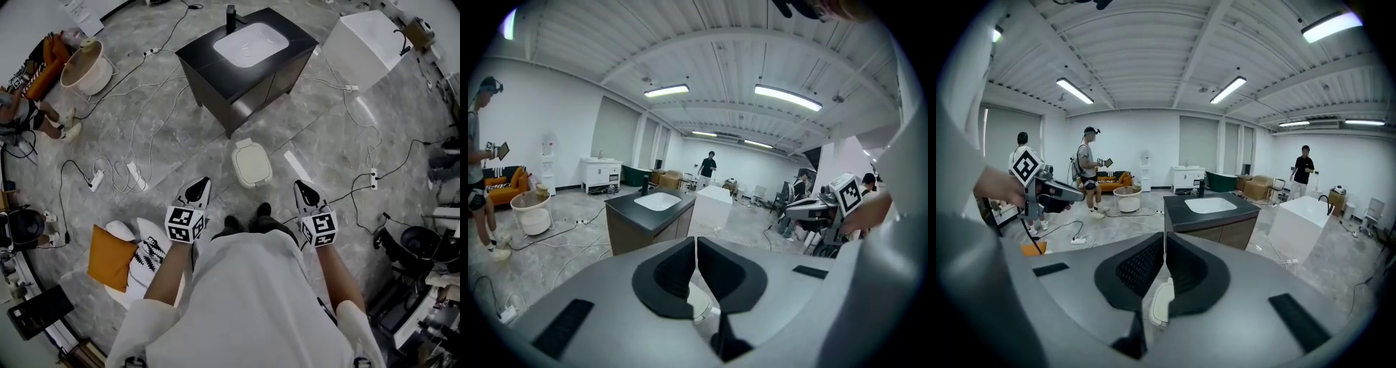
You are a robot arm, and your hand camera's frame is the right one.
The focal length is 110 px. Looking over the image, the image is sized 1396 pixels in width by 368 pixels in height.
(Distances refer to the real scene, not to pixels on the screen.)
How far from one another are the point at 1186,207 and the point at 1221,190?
2995 mm

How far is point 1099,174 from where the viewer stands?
129.03 inches

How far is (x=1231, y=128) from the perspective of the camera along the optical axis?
12.077ft

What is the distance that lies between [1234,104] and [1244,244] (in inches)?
152.09

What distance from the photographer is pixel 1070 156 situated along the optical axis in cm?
308.2

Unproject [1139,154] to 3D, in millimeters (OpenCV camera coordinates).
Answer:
(-877, -871, 3399)

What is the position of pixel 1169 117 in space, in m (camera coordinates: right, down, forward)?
(0.123, -2.132, 3.296)

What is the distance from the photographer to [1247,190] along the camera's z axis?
2.98 metres

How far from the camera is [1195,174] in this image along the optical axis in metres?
3.27

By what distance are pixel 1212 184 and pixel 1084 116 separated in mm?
4983

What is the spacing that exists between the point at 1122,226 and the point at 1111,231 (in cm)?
20.2

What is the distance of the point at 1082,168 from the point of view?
1602mm

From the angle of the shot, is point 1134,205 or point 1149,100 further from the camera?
point 1149,100

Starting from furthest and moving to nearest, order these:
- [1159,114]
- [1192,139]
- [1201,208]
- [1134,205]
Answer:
[1192,139] > [1159,114] > [1134,205] > [1201,208]

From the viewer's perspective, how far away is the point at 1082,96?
1550 mm

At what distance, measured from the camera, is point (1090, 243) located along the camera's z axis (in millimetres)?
1193

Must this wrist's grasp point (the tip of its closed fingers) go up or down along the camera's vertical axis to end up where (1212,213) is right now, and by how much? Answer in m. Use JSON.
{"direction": "down", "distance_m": 0.175}

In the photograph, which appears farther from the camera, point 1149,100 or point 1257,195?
point 1149,100

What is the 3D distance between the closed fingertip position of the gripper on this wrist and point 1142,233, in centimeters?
165.4

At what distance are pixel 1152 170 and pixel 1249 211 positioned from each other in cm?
307.7

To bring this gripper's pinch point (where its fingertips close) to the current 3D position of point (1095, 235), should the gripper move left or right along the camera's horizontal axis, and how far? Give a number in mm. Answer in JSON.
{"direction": "left", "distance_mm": 1061}

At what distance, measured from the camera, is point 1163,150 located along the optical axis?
3.46 meters

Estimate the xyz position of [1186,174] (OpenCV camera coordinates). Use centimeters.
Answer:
(60.9, -22.7, 322.9)

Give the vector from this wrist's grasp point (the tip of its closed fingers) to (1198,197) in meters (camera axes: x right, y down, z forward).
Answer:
(0.322, 0.108, 0.942)

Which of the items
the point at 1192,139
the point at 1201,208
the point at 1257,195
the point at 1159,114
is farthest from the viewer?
the point at 1192,139

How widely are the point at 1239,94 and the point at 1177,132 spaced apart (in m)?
2.10

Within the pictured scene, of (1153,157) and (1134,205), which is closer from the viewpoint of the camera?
(1134,205)
